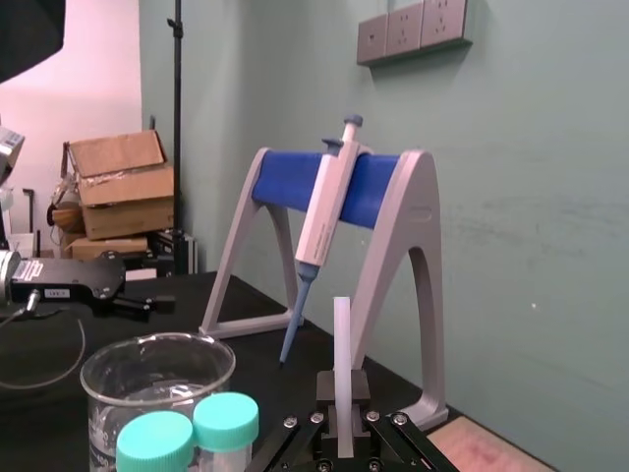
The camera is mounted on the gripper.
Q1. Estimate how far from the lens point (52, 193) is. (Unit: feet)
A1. I'd say 7.4 ft.

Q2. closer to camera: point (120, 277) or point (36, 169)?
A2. Point (120, 277) is nearer.

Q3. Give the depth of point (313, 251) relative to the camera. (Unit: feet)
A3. It's about 1.2 ft away.

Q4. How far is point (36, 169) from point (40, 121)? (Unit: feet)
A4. Just about 0.9 ft.

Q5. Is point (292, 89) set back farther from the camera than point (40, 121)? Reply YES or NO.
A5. NO

